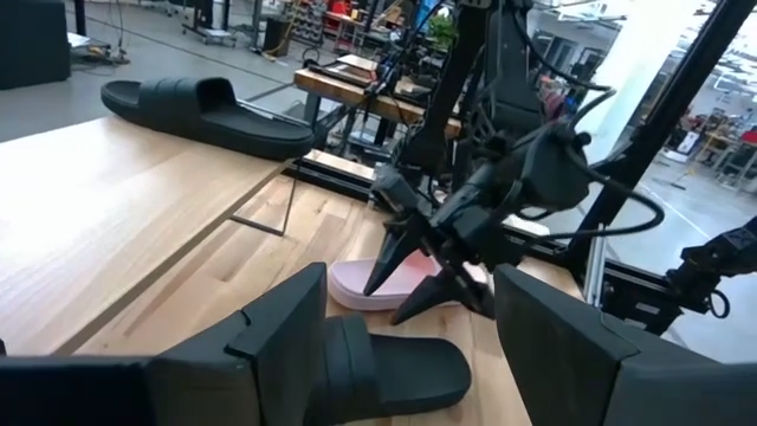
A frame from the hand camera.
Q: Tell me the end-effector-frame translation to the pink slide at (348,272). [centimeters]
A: left: 5.5 cm / down: 18.8 cm / forward: 35.5 cm
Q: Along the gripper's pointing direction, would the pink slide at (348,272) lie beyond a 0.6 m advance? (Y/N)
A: N
